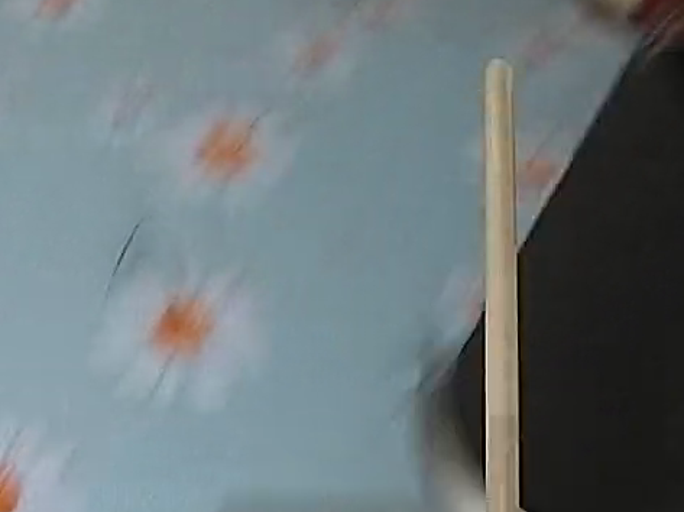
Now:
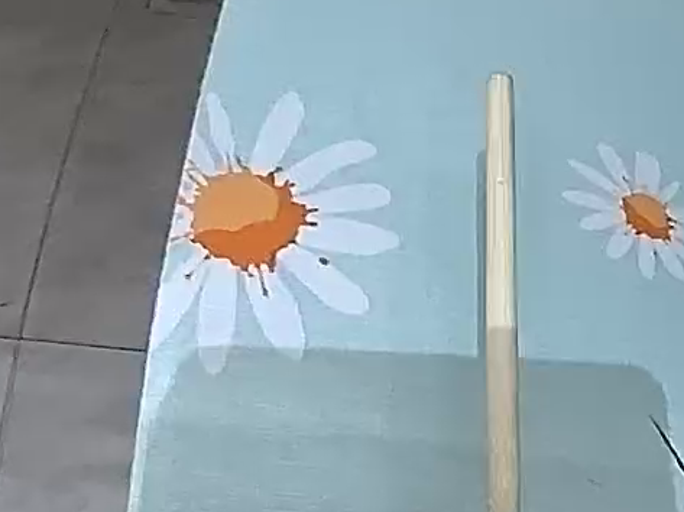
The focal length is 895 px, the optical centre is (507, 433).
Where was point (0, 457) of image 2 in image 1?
out of view
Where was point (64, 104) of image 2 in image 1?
out of view
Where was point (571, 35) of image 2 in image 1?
out of view
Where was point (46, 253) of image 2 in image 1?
out of view
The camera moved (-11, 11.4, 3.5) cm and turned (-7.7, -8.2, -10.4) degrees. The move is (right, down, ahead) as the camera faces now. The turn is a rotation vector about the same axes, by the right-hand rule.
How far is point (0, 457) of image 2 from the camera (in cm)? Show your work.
Match in image 1: out of view, so can't triangulate
Estimated depth ~ 93.2 cm
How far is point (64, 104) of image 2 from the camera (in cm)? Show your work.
Match in image 1: out of view, so can't triangulate
Estimated depth ~ 113.6 cm
